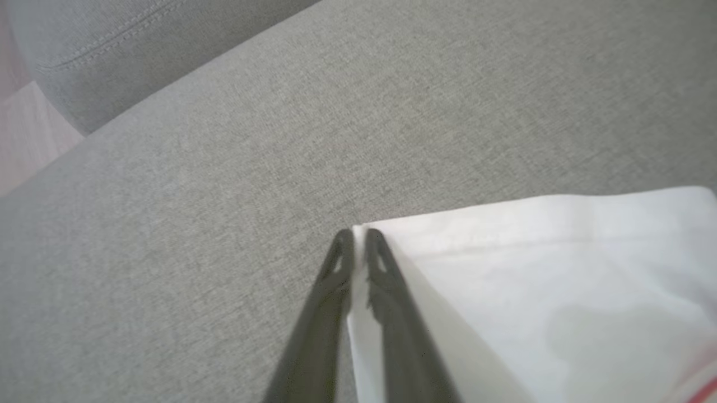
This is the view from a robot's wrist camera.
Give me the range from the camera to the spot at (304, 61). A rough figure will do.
Approx. 6 inches.
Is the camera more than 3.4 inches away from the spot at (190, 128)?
Yes.
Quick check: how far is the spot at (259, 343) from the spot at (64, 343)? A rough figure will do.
Approx. 4 inches.
